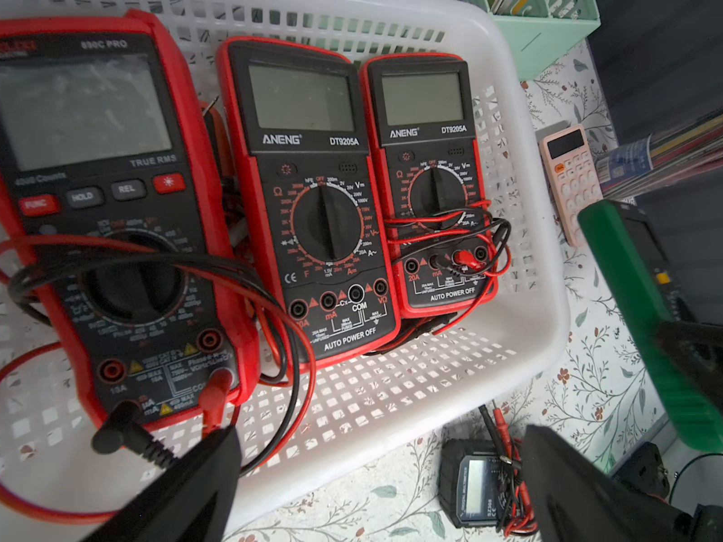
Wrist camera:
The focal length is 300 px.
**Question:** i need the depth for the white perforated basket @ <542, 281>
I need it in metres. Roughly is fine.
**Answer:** 0.24 metres

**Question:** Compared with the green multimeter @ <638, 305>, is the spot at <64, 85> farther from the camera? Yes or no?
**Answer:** no

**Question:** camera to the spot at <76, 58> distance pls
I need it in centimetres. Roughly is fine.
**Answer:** 13 centimetres

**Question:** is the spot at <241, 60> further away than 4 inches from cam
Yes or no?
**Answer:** yes

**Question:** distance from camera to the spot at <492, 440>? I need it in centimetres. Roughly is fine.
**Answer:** 30 centimetres

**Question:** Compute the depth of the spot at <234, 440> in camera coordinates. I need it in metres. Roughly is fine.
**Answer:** 0.10 metres

